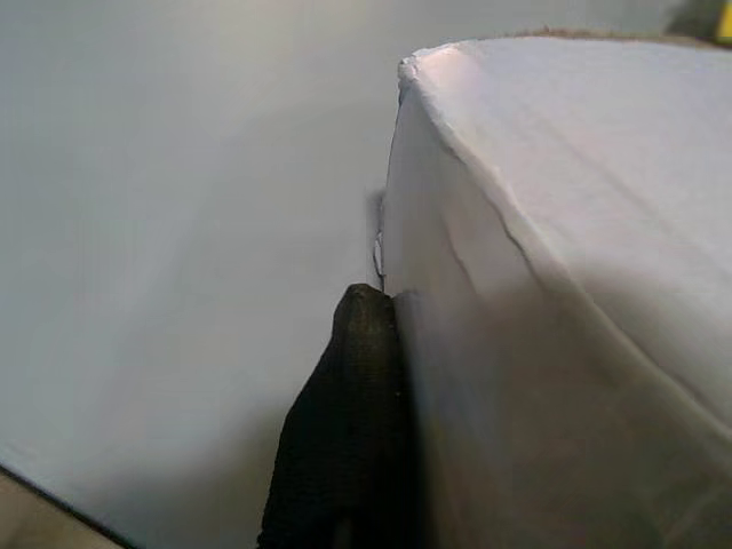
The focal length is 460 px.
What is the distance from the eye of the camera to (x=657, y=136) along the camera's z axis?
3.12 inches

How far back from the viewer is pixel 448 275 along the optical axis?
66mm

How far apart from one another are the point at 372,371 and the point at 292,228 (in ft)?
0.22

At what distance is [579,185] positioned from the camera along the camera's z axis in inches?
2.59

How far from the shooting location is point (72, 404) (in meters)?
0.10

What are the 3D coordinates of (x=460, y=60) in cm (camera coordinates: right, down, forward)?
(2.0, -4.3, 9.3)

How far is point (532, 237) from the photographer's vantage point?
0.187 ft

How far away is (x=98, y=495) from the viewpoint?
0.286 feet

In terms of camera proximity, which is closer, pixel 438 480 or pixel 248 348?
pixel 438 480

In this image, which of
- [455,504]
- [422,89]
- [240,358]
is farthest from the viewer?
[240,358]

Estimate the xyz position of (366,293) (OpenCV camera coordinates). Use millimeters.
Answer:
(1, 4, 87)

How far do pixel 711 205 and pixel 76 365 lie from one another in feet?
0.41

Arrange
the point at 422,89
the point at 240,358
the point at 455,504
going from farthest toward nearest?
the point at 240,358
the point at 422,89
the point at 455,504

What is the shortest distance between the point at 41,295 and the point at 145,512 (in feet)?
0.19

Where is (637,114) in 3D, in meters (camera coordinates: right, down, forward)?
(0.050, -0.028, 0.084)

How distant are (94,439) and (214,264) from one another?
0.05 metres

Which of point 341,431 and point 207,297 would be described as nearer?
point 341,431

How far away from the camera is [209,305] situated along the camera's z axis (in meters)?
0.11

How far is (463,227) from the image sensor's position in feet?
0.22

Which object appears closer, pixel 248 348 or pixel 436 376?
pixel 436 376

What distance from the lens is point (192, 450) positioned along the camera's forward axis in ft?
0.31

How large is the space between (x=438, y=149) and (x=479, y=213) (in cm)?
1.7
